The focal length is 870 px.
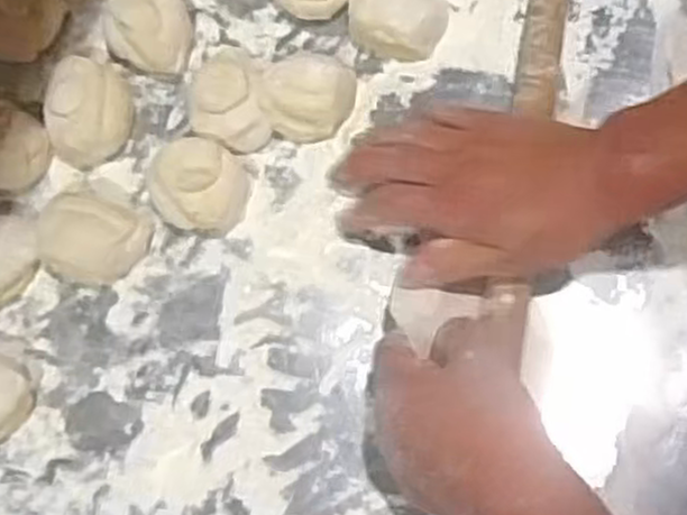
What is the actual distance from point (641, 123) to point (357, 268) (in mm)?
182

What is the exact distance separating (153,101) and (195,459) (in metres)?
0.217

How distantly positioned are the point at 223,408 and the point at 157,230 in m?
0.111

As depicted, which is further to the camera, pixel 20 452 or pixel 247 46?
pixel 247 46

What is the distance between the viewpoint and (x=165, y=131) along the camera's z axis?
0.542m

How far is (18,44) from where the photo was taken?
21.36 inches

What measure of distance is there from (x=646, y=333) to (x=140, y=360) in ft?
0.933

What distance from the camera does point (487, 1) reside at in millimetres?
546

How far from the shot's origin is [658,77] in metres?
0.513

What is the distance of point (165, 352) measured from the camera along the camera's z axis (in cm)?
50.3

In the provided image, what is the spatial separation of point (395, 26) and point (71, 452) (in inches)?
11.83

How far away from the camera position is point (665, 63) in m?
0.515

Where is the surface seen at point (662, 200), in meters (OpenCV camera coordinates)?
(0.154, -0.028, 0.402)

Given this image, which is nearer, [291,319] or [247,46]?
[291,319]

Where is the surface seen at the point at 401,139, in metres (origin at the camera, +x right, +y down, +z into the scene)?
(0.034, -0.066, 0.485)

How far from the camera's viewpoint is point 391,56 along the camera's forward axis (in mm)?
537

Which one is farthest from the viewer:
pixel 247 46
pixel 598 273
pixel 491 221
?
pixel 247 46

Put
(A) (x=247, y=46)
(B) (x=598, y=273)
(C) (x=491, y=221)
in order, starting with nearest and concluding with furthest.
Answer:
(C) (x=491, y=221), (B) (x=598, y=273), (A) (x=247, y=46)

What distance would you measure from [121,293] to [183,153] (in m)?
0.087

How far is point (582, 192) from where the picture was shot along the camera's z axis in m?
0.416

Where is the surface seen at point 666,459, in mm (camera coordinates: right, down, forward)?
(177, 111, 456)

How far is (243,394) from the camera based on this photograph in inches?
19.42

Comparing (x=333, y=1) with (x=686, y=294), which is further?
(x=333, y=1)
